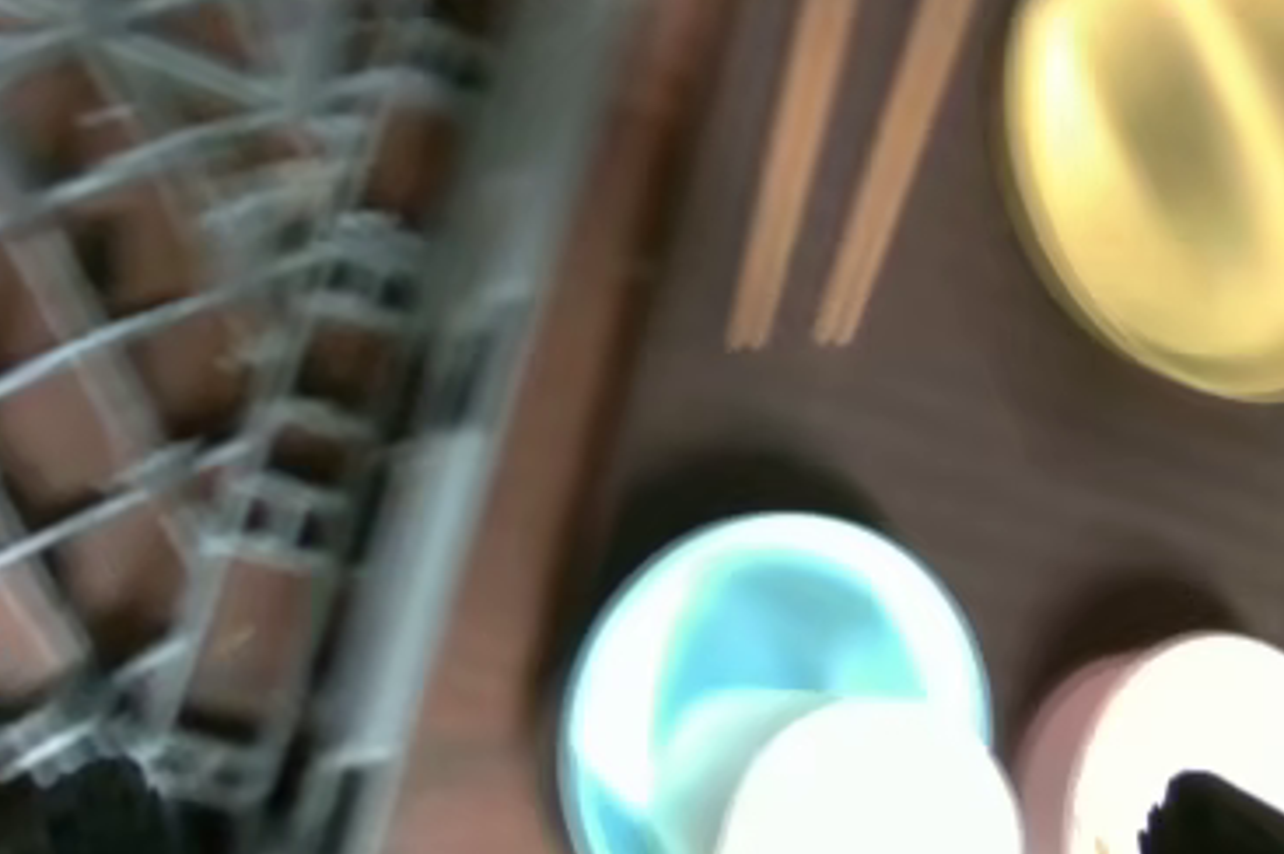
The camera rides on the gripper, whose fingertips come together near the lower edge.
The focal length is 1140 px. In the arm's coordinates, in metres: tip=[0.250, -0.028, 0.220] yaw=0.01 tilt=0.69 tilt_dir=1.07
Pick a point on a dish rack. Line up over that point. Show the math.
Dish rack: pixel (68, 96)
Spot straight below the gripper: (389, 686)
Gap right in the picture ≈ -0.073 m
Gap up in the picture ≈ 0.142 m
Picture right, in the arm's axes = (cos(yaw), sin(yaw)) = (cos(0.01), sin(0.01)) = (1.000, 0.010)
Picture up, in the arm's axes = (-sin(yaw), cos(yaw)) = (-0.010, 1.000)
Move = gap right × picture right + gap up × picture up = -0.073 × (1.000, 0.010) + 0.142 × (-0.010, 1.000) = (-0.074, 0.141) m
Goal = tip + move = (0.250, -0.028) + (-0.074, 0.141) = (0.176, 0.113) m
Length of the move = √((-0.074)² + 0.141²) = 0.159 m
Lined up already (within 0.02 m)? 0.159 ≥ 0.02, so no
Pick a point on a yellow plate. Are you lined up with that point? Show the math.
Yellow plate: pixel (1212, 162)
Spot straight below the gripper: (389, 686)
Gap right in the picture ≈ 0.317 m
Gap up in the picture ≈ 0.181 m
Picture right, in the arm's axes = (cos(yaw), sin(yaw)) = (cos(0.01), sin(0.01)) = (1.000, 0.010)
Picture up, in the arm's axes = (-sin(yaw), cos(yaw)) = (-0.010, 1.000)
Move = gap right × picture right + gap up × picture up = 0.317 × (1.000, 0.010) + 0.181 × (-0.010, 1.000) = (0.315, 0.184) m
Goal = tip + move = (0.250, -0.028) + (0.315, 0.184) = (0.565, 0.156) m
Length of the move = √(0.315² + 0.184²) = 0.365 m
Lined up (within 0.02 m)? 0.365 ≥ 0.02, so no
